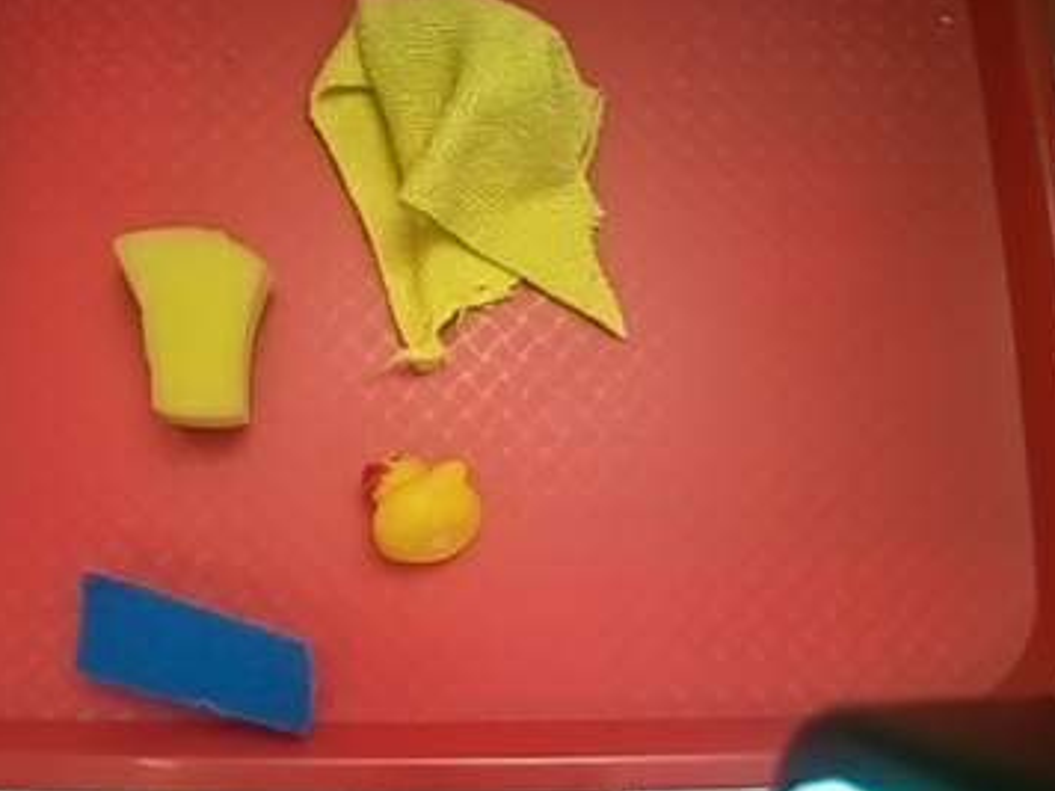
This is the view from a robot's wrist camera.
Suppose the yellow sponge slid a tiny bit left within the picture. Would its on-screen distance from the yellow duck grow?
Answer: yes
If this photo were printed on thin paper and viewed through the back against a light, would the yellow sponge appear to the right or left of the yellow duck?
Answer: right
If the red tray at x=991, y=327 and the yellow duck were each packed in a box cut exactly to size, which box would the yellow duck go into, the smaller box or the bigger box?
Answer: the smaller box
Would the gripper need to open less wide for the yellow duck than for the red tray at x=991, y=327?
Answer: yes
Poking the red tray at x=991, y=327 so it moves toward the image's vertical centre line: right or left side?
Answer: right
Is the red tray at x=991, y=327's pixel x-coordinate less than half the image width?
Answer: no
